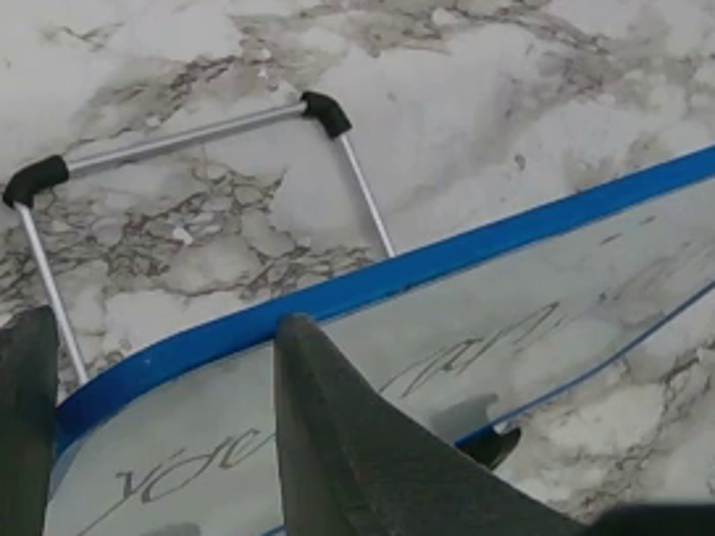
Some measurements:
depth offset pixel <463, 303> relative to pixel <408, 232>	-25.4 cm.
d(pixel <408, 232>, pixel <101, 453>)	30.2 cm.
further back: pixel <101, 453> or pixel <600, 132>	Pixel <600, 132>.
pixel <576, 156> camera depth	52.8 cm.
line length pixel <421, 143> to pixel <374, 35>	5.5 cm.
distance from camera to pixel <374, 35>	47.6 cm.
